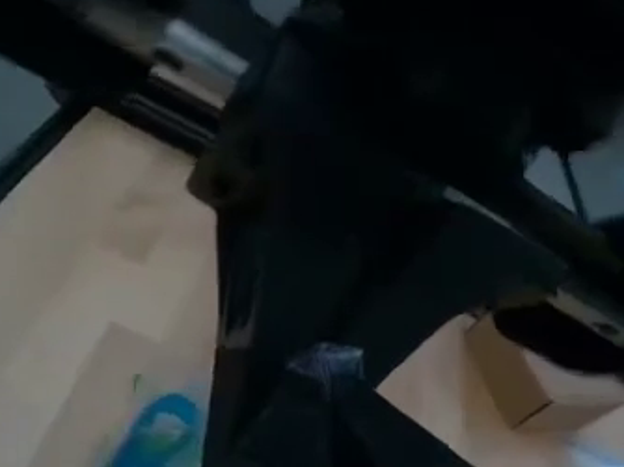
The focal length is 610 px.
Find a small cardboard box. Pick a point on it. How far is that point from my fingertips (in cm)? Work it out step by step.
Where the fingertips would meet: pixel (318, 397), depth ≈ 10.9 cm
Small cardboard box: pixel (550, 400), depth ≈ 50.4 cm
Ahead = object depth − fingertip depth = 50.4 − 10.9 = 39.5 cm
Right of the fingertips ≈ 23.2 cm
Down from the fingertips ≈ 7.1 cm
Straight-line distance = √(ahead² + right² + down²) = √(39.5² + 23.2² + 7.1²) = 46.4 cm
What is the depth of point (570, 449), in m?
0.55
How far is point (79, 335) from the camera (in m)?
0.42
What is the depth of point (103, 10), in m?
0.11
